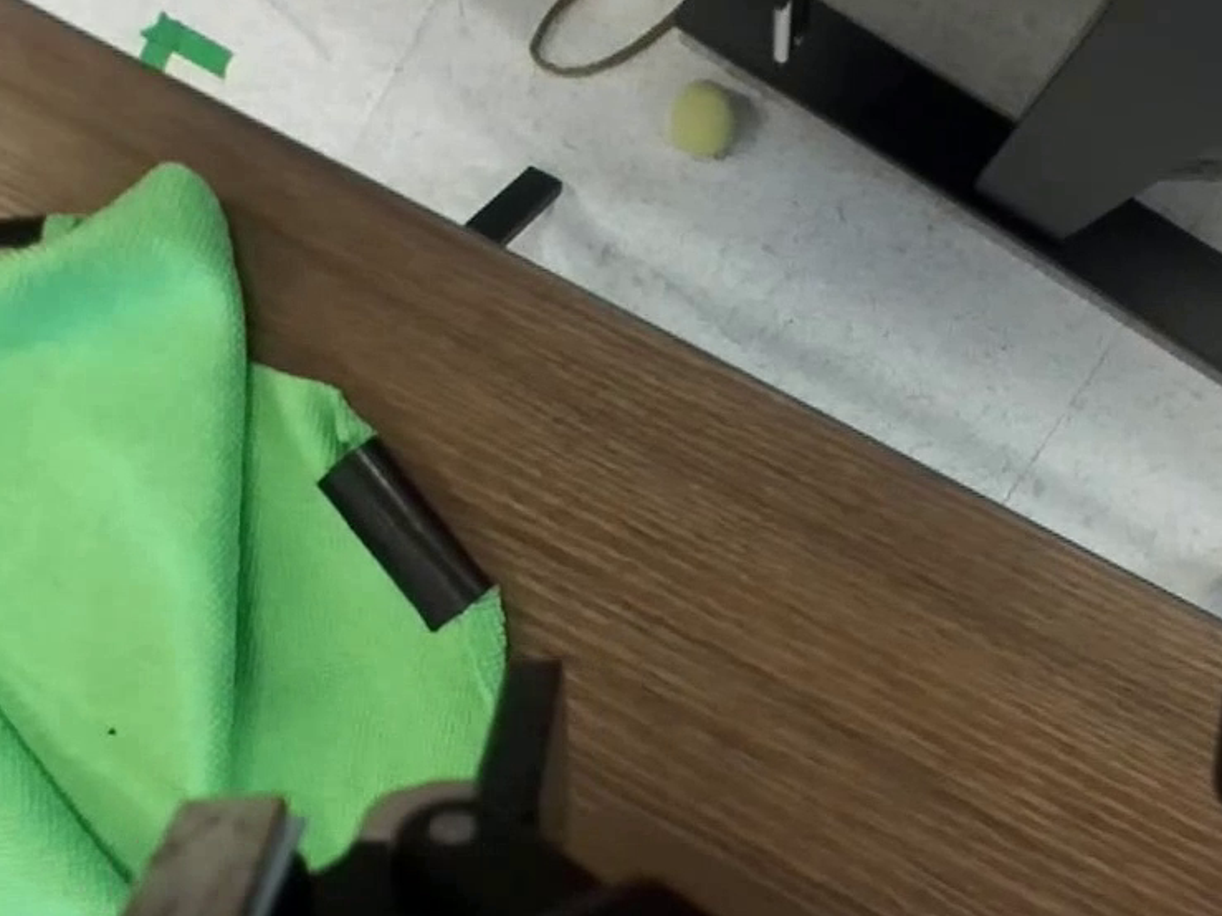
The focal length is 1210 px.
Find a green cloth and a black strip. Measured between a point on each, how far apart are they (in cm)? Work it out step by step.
Green cloth: pixel (22, 612), depth ≈ 31.3 cm
Black strip: pixel (374, 496), depth ≈ 30.2 cm
Offset across the image ≈ 9.8 cm
Depth offset = 31.3 - 30.2 = 1.1 cm
Distance = √(offset across the image² + depth offset²) = √(9.8² + 1.1²) = 9.9 cm
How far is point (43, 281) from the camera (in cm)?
28.8
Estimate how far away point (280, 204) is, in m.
0.310
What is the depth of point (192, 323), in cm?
29.4
